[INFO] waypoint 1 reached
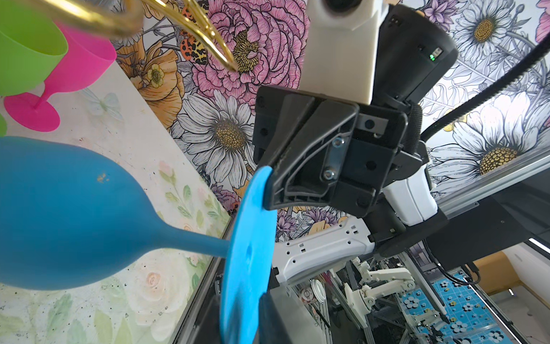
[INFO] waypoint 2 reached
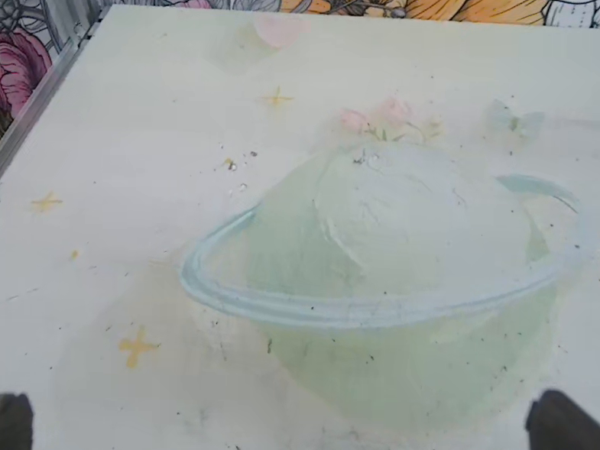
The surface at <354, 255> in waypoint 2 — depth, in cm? 35.0 cm
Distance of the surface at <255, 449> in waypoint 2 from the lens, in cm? 28.9 cm
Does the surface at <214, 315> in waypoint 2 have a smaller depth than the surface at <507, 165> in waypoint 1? yes
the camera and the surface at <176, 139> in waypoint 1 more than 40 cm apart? yes
